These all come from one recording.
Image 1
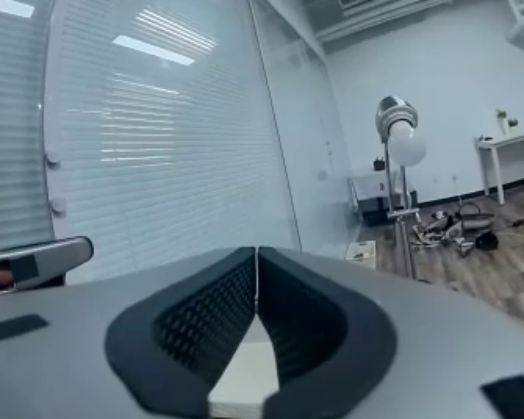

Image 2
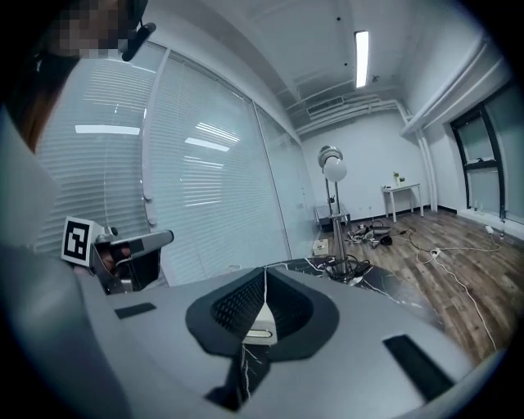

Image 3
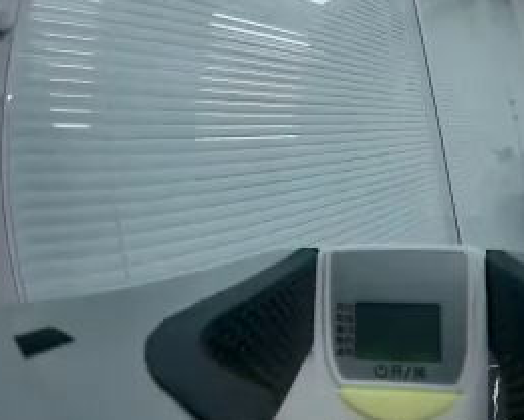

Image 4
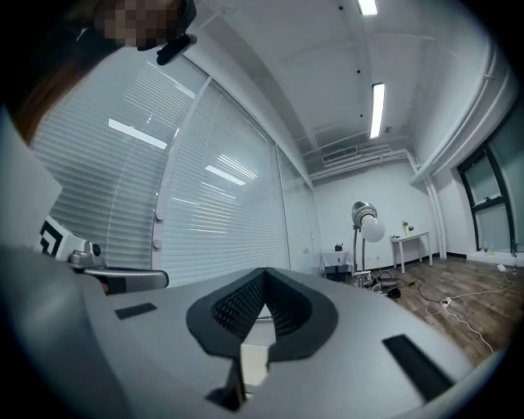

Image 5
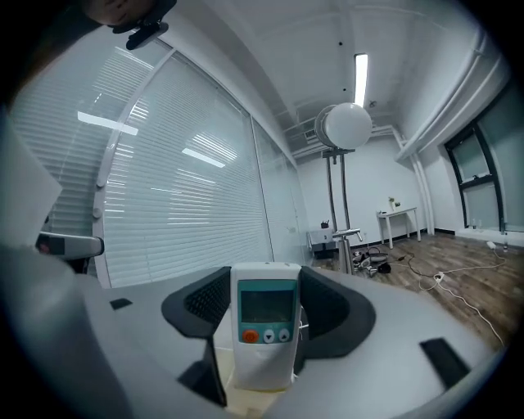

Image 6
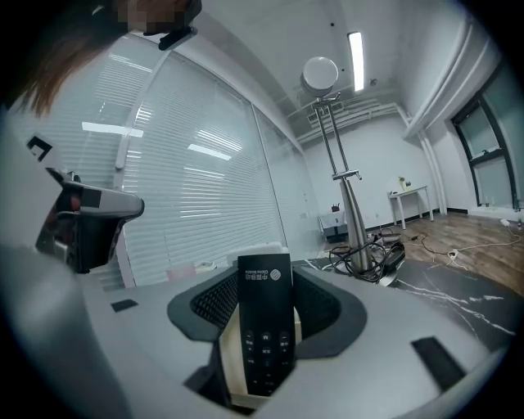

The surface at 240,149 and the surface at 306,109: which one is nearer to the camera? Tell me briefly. That's the surface at 240,149.
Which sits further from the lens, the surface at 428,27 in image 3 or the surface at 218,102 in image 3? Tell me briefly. The surface at 428,27 in image 3 is farther.
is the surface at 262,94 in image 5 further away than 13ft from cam no
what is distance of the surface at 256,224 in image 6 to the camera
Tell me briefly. Roughly 3ft from the viewpoint.
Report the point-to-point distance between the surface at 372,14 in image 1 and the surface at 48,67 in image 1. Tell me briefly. The distance is about 11ft.
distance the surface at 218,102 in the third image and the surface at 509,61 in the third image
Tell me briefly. 7ft or so.
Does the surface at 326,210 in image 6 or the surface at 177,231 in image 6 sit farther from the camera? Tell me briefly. The surface at 326,210 in image 6, I'd say.
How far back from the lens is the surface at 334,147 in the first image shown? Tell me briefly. Roughly 8ft from the viewpoint.
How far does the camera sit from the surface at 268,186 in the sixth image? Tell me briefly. The surface at 268,186 in the sixth image sits about 4ft away.
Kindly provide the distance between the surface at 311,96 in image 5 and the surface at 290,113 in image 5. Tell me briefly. About 2ft.
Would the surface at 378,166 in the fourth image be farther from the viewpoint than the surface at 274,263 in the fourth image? yes
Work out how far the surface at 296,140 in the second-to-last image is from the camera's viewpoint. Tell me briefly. It's 11ft away.
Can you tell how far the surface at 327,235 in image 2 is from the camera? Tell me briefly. Approximately 9ft.
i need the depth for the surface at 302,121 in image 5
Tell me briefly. 9ft, roughly.
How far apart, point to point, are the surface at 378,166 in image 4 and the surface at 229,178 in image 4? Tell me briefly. Best guess: 13ft.
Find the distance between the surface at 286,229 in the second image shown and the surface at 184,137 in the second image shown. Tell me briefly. Somewhere around 4ft.
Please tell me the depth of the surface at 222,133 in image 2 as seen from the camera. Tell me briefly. Maybe 3ft.
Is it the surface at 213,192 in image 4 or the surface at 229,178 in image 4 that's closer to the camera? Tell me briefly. The surface at 213,192 in image 4 is the nearer one.
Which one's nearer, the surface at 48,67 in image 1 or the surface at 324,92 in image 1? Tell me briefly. The surface at 48,67 in image 1 is nearer the lens.
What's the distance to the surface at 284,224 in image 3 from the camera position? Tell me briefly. About 2ft from the camera.
